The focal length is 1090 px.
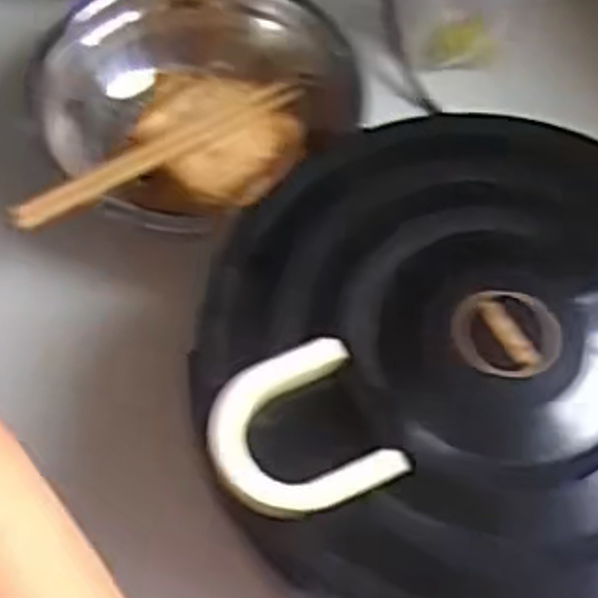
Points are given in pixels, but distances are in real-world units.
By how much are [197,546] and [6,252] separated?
0.24m

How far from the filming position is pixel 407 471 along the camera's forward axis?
503 mm

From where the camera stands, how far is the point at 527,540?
49.6cm

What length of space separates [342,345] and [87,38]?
31.0 centimetres

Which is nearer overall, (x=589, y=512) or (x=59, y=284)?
(x=589, y=512)

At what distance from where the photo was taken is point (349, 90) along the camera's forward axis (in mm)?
753

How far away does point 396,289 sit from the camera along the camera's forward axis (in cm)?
54.8

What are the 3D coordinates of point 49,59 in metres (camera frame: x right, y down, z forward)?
(-0.168, -0.162, 0.731)

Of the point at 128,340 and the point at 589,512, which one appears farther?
the point at 128,340

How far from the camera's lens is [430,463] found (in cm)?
50.5

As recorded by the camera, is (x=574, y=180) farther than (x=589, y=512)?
Yes

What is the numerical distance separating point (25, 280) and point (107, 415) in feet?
0.38

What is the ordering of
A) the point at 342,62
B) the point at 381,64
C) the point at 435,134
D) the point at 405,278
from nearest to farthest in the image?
the point at 405,278 → the point at 435,134 → the point at 342,62 → the point at 381,64

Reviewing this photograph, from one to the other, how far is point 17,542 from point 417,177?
0.31 m

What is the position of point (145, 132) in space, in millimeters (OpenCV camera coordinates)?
(-104, -113, 735)

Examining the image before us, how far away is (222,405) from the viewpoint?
1.698 ft

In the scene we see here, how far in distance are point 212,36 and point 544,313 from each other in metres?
0.37

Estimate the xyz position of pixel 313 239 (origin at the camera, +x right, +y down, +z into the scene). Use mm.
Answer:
(8, -34, 608)

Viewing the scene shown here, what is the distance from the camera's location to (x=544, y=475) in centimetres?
50.7

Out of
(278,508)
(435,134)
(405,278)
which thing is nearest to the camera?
(278,508)

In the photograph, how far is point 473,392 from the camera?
521 mm

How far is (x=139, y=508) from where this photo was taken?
63.2 centimetres

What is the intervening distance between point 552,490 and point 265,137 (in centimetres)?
32.6
